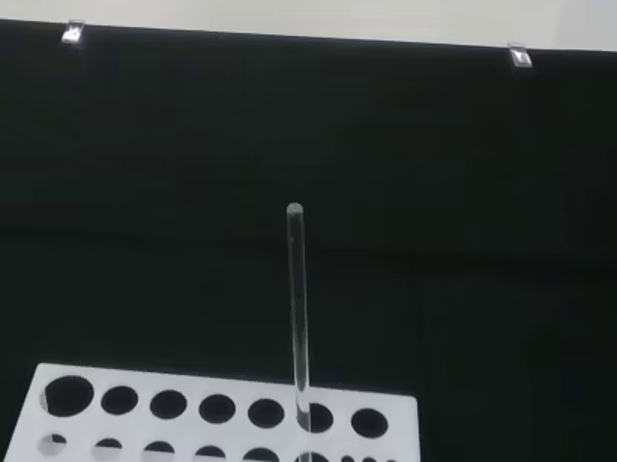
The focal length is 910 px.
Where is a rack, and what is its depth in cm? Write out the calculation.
Position in the image: (213, 434)
Endpoints: (17, 424), (418, 424)
Span in the image = 418 - 17 = 401 px
Actual span: about 22.7 cm
Depth = focal length * actual span / span in the image = 910 * 22.7 / 401 = 51.5 cm
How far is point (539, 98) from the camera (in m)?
0.96
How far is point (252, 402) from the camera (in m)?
0.53
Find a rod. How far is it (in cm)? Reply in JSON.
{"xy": [299, 321], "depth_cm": 48.4}
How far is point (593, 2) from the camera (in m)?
1.65
